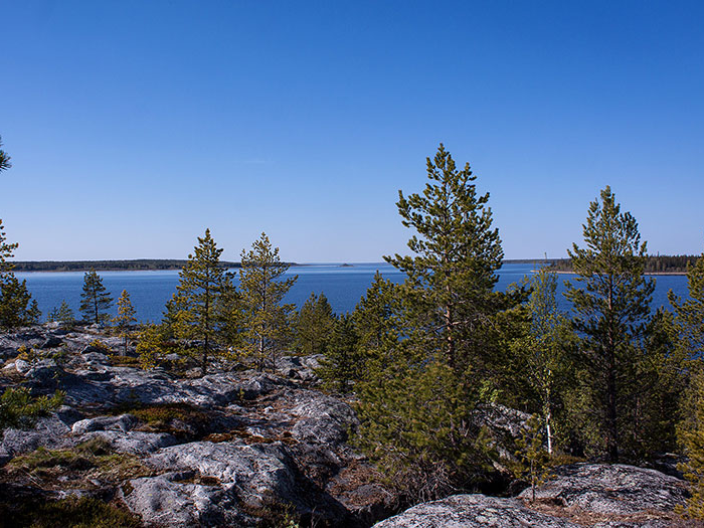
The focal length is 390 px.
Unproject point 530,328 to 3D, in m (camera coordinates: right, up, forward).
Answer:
(8.96, -3.25, 19.92)

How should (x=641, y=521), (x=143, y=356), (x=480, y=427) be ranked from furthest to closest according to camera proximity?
(x=143, y=356) > (x=480, y=427) > (x=641, y=521)

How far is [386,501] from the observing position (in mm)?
14033

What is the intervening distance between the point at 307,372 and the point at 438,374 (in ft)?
97.3

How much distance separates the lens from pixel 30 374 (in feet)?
66.5

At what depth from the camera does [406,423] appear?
14.1m

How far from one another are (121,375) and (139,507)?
1727 cm

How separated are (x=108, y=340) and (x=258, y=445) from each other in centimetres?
4017

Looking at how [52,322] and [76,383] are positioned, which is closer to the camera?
[76,383]

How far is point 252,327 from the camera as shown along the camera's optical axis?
3191 centimetres

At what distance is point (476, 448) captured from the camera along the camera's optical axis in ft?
42.7

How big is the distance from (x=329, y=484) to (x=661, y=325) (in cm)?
2092

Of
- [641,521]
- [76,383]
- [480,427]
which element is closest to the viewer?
[641,521]

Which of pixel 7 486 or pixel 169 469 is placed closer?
pixel 7 486

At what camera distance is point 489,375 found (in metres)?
14.9

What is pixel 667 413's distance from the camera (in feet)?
96.3

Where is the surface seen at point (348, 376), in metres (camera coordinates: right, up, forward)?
(-0.29, -8.64, 30.02)

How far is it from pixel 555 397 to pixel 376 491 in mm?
16708

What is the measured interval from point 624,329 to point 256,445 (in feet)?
64.5

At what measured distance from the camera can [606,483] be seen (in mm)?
13500

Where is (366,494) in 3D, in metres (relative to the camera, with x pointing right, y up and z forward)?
(0.53, -8.46, 14.41)

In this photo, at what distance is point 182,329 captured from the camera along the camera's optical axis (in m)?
26.4

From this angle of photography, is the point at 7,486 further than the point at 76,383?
No
